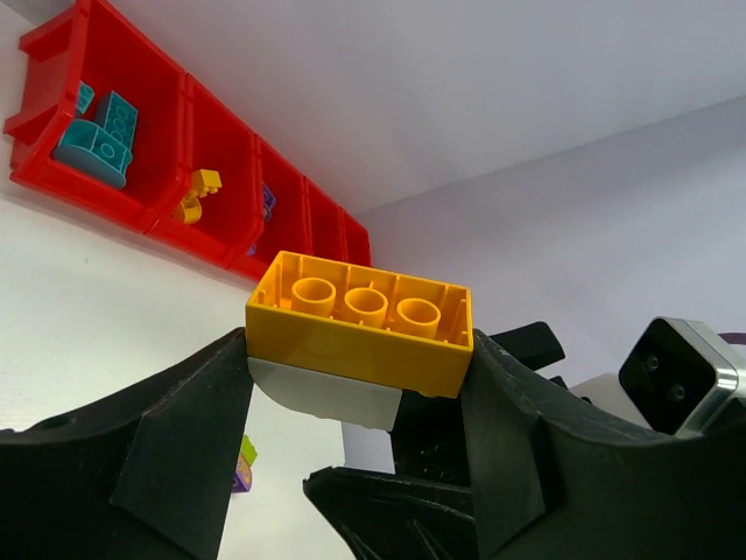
> The yellow lego at pixel column 371, row 326: how long?
About 2.5 inches
> What would you say the width of the yellow lego at pixel column 371, row 326 is?
About 1.3 inches
> Depth estimate for the yellow lego at pixel column 371, row 326, please.
About 5.0 inches
